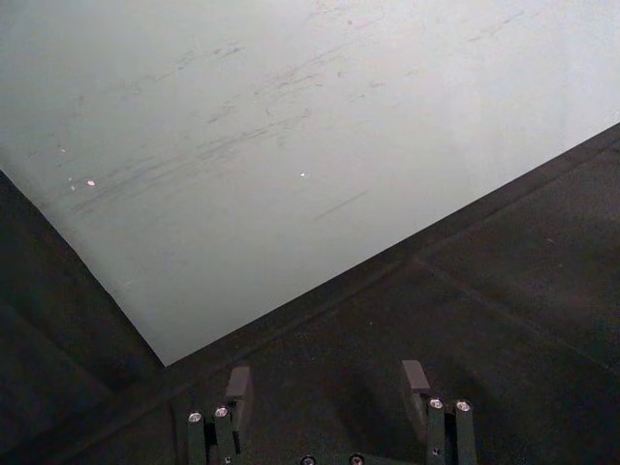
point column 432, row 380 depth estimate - 11.2 in.
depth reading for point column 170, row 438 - 12.7 in.
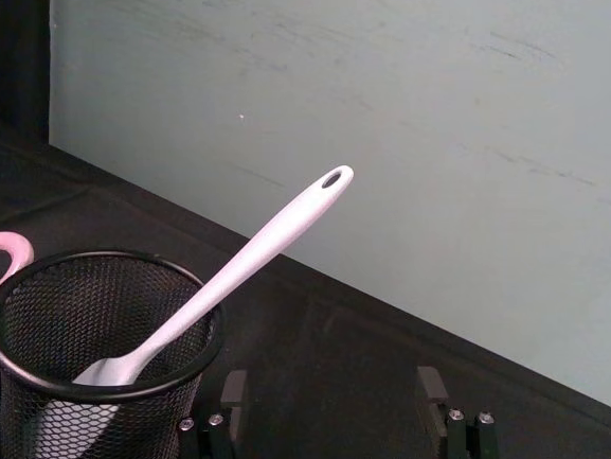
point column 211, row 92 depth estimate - 28.8 in.
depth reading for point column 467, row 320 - 29.3 in.
